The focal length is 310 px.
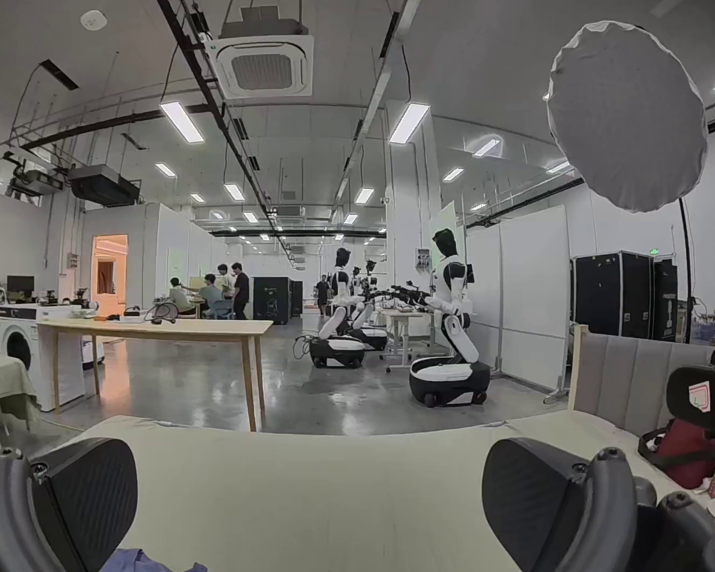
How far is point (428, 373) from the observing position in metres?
2.498

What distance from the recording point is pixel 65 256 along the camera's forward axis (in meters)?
4.836

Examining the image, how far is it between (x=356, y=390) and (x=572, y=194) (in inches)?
284.70

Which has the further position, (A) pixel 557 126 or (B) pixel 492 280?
(B) pixel 492 280

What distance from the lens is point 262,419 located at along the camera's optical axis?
218.5 cm

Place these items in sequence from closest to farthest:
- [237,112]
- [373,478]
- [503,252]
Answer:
[373,478] → [503,252] → [237,112]

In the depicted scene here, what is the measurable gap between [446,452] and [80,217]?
8.505m

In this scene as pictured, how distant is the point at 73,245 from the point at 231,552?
8051 mm

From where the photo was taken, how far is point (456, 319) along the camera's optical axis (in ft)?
8.539

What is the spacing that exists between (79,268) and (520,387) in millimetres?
8925

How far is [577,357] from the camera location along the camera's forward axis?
1153 millimetres

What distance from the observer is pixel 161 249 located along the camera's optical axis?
5999 millimetres

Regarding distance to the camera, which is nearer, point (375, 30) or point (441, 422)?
point (441, 422)

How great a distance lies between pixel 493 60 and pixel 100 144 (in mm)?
8855

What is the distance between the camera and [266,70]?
253.3cm

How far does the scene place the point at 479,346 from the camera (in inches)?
146.60

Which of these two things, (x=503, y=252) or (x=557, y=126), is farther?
(x=503, y=252)

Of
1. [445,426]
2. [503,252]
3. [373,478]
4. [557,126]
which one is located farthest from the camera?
[503,252]

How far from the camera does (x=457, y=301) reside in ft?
8.122

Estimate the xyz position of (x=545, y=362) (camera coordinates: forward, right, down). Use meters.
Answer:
(2.617, 1.851, 0.722)

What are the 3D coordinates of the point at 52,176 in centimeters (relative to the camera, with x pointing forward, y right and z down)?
(412.1, -653.3, -251.8)

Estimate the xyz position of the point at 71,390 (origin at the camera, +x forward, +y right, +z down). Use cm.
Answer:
(166.7, -231.0, 87.3)

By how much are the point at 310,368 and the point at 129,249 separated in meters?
5.308
